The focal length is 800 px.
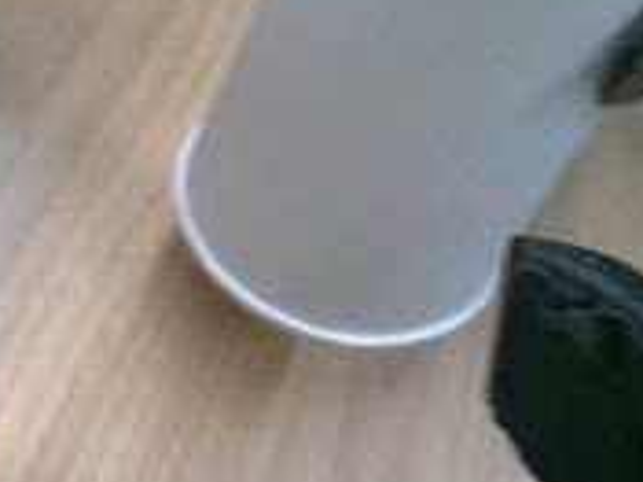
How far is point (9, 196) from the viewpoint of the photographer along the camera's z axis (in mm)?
210

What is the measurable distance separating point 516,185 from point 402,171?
23 millimetres

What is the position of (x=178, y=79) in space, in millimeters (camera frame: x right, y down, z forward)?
(-49, -55, 269)

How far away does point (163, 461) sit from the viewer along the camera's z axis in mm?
192

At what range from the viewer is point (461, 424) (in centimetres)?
24.8

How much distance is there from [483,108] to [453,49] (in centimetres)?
1.3

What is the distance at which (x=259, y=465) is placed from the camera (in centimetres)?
20.6

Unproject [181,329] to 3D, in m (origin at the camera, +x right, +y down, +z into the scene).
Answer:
(-0.038, 0.024, 0.216)

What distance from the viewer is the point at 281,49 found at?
0.16m

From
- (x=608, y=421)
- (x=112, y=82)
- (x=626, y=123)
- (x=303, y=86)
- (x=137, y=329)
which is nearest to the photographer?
(x=608, y=421)

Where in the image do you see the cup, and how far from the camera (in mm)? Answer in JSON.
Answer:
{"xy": [417, 71], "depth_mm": 143}

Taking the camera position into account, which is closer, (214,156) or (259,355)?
(214,156)

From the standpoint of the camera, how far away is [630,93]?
15.2 centimetres

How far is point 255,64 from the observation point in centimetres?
16.5

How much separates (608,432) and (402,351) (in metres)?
0.17

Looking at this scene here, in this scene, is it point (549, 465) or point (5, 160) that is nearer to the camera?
point (549, 465)

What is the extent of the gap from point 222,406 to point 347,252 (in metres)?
0.07

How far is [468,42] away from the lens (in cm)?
13.8
